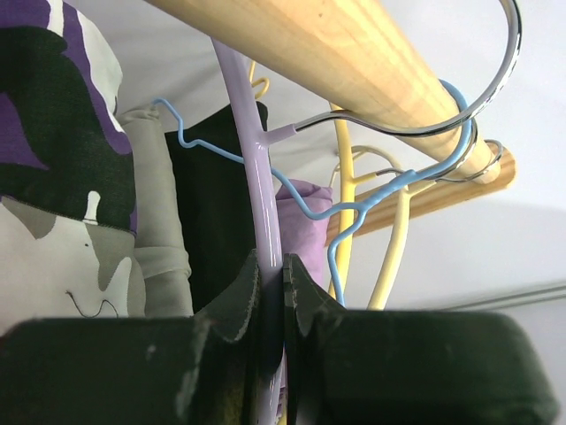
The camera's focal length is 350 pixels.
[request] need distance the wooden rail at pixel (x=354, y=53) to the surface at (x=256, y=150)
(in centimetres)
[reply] 4.6 cm
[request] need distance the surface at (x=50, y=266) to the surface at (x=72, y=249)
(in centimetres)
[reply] 1.1 cm
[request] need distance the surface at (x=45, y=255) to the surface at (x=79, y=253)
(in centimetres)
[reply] 1.4 cm
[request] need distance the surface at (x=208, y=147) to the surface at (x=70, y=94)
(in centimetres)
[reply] 15.4 cm
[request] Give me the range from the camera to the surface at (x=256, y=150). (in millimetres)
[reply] 116 mm
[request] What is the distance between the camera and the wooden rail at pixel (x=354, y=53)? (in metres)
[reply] 0.081 m
